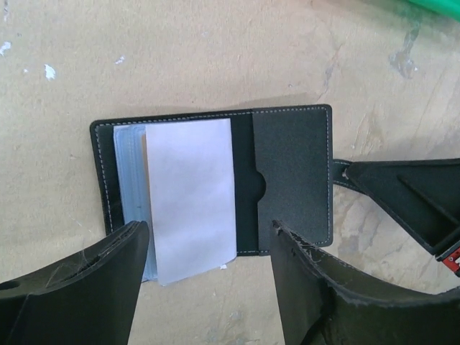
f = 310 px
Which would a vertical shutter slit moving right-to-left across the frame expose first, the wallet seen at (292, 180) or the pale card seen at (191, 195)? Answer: the wallet
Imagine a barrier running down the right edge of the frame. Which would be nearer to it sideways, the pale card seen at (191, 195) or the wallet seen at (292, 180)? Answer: the wallet
